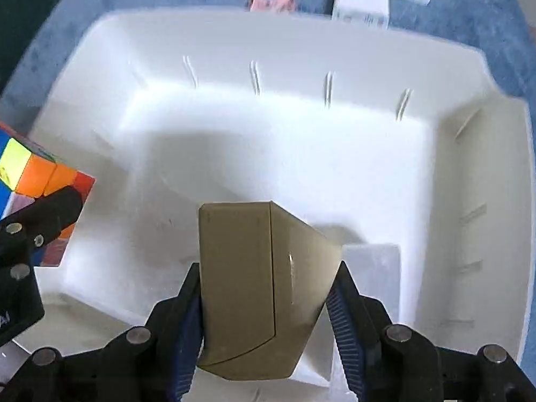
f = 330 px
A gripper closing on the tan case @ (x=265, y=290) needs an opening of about four centimetres.
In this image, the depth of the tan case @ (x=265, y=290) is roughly nine centimetres.
